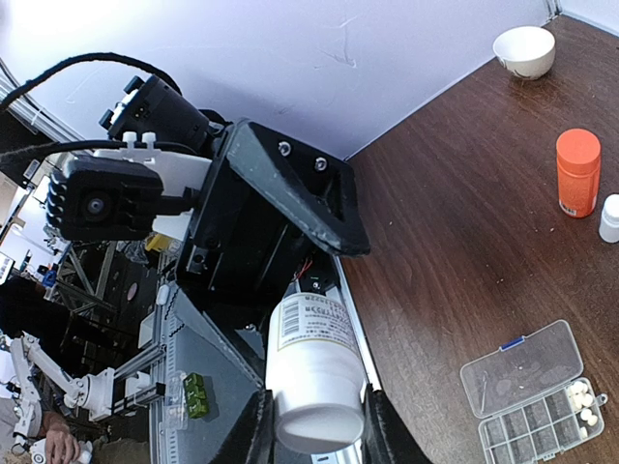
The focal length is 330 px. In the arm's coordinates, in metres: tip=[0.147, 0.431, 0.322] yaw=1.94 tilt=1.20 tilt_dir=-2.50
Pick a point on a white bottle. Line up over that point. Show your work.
White bottle: at (314, 366)
Where the gripper would land: (319, 405)
Gap right in the picture ≈ 0.005 m
Gap up in the picture ≈ 0.011 m
Picture right, in the arm's axes = (cos(yaw), sin(yaw)) = (cos(1.94), sin(1.94)) = (-0.361, 0.933)
Picture up, in the arm's axes = (-sin(yaw), cos(yaw)) = (-0.933, -0.361)
Move = gap right × picture right + gap up × picture up = 0.005 × (-0.361, 0.933) + 0.011 × (-0.933, -0.361) = (-0.012, 0.001) m
Goal = tip + move = (0.147, 0.431) + (-0.012, 0.001) = (0.135, 0.432) m
Distance to move = √((-0.012)² + 0.001²) = 0.012 m
Lined up to begin with (within 0.02 m)? 0.012 < 0.02, so yes
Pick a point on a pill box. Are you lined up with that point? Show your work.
Pill box: at (516, 386)
Where the gripper would land: (319, 405)
Gap right in the picture ≈ 0.051 m
Gap up in the picture ≈ 0.033 m
Picture right, in the arm's axes = (cos(yaw), sin(yaw)) = (cos(1.94), sin(1.94)) = (-0.361, 0.933)
Picture up, in the arm's axes = (-sin(yaw), cos(yaw)) = (-0.933, -0.361)
Move = gap right × picture right + gap up × picture up = 0.051 × (-0.361, 0.933) + 0.033 × (-0.933, -0.361) = (-0.049, 0.036) m
Goal = tip + move = (0.147, 0.431) + (-0.049, 0.036) = (0.098, 0.467) m
Distance to move = √((-0.049)² + 0.036²) = 0.061 m
Lined up (within 0.02 m)? 0.061 ≥ 0.02, so no
